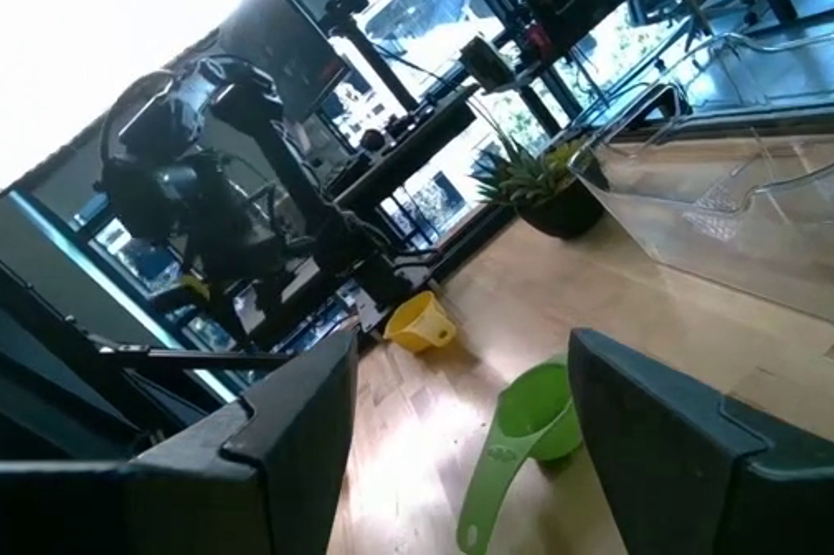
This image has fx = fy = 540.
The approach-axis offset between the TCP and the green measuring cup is 6.8in.
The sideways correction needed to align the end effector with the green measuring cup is 2.8in right.
